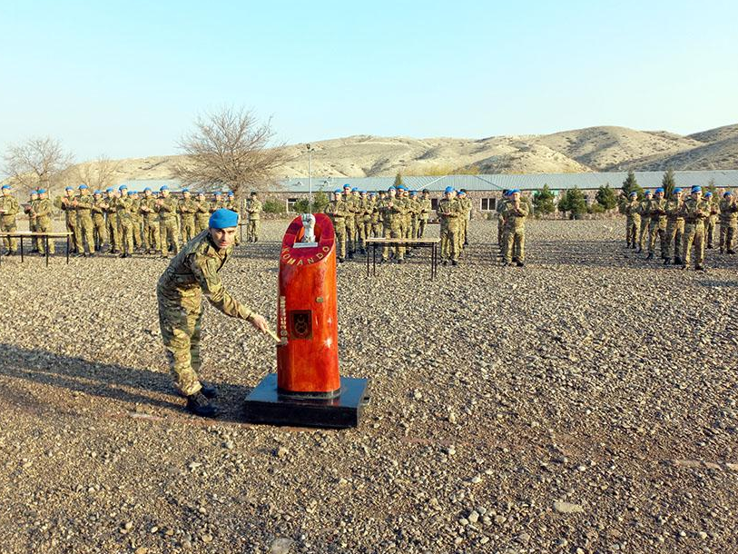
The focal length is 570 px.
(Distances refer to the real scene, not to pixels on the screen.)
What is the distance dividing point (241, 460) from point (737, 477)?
135 inches

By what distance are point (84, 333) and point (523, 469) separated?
614 cm

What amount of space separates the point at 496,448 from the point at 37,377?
15.5 ft

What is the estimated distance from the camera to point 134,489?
3.65m

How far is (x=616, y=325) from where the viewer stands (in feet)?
26.7

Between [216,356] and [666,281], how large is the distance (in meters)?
9.74

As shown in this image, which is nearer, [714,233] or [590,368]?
[590,368]

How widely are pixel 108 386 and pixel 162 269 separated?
9206mm

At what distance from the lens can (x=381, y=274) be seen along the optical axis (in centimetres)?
1321

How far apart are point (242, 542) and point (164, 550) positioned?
0.41m

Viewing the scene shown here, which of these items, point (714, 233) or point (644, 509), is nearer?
point (644, 509)

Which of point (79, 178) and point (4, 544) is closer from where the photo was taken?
point (4, 544)

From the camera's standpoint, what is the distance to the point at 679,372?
6.10 meters

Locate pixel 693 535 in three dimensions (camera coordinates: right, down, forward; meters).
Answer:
(1.81, 1.44, 3.26)

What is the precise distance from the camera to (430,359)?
6.55 metres

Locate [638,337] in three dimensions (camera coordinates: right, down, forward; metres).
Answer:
(3.50, 0.78, 7.52)

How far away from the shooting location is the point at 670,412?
5033mm

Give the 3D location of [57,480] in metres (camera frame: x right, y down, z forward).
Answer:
(-2.10, 1.37, 3.75)

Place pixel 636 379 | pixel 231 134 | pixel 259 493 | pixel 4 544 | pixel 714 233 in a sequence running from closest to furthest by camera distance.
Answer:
pixel 4 544
pixel 259 493
pixel 636 379
pixel 714 233
pixel 231 134

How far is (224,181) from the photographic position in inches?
1390

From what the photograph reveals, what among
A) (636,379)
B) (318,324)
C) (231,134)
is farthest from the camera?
(231,134)

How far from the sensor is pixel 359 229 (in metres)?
18.2

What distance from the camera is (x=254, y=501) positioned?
354 cm
